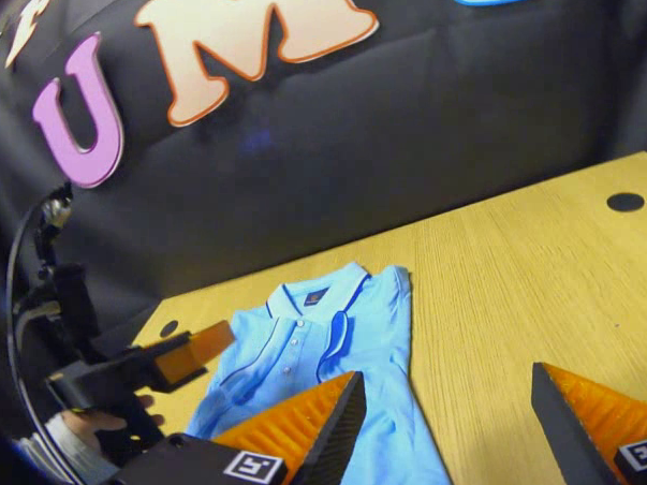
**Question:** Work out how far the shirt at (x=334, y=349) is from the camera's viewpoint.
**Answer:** Its depth is about 37.6 centimetres.

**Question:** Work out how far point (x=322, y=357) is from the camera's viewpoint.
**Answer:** Its depth is about 36.3 centimetres.

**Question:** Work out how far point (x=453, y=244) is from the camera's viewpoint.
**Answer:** Its depth is about 46.0 centimetres.

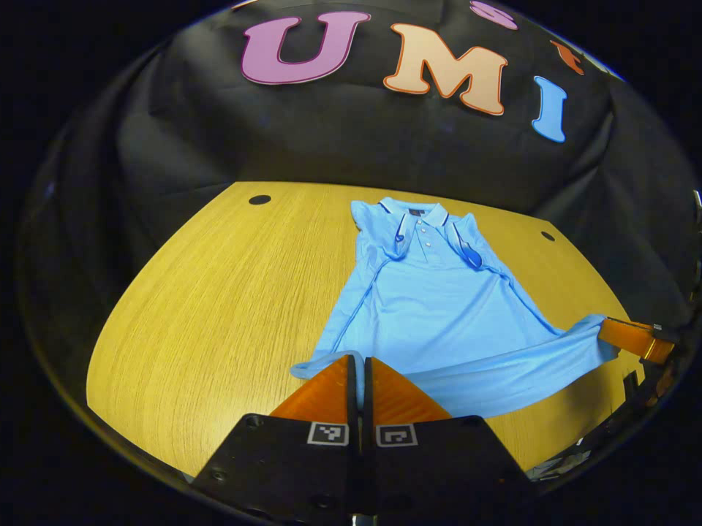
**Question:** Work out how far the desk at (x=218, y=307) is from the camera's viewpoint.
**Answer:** Its depth is about 26.1 centimetres.

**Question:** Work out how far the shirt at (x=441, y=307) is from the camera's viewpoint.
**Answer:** Its depth is about 28.6 centimetres.

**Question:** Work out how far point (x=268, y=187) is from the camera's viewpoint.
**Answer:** Its depth is about 56.6 centimetres.

